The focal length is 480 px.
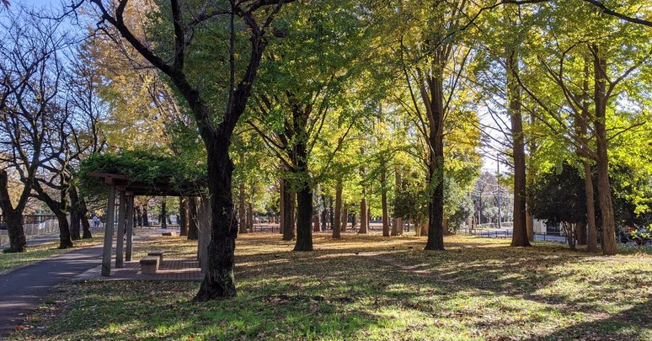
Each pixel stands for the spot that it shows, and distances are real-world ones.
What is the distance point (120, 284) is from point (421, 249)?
12.8 m

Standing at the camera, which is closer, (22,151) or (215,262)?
(215,262)

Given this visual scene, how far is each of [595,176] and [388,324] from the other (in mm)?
18199

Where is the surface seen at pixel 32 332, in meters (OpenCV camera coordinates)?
(-4.26, 2.34, 7.02)

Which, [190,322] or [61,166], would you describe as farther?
[61,166]

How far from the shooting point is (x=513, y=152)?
82.1 feet

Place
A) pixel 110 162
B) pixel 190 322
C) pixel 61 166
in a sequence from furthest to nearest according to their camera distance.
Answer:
pixel 61 166, pixel 110 162, pixel 190 322

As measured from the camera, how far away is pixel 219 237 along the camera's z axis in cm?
867

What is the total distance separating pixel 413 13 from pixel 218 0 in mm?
5129

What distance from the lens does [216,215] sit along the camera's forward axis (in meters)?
8.67

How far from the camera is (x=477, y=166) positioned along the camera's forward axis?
2476cm

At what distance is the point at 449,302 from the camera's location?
875cm

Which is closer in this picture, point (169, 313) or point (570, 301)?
point (169, 313)

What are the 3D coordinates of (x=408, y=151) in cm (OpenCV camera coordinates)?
(361, -81, 2108)

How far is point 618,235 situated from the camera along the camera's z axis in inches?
1047

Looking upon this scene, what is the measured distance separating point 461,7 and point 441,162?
5841mm

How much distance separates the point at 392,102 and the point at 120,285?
14547 mm

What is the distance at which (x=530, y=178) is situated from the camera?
25.8 meters

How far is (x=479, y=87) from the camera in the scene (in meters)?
19.7

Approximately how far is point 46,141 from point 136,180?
1652cm

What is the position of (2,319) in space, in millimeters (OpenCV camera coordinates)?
(-5153, 2378, 7721)

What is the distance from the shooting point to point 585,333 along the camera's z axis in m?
6.71

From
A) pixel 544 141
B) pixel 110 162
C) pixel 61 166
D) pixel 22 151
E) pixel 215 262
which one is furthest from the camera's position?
pixel 61 166
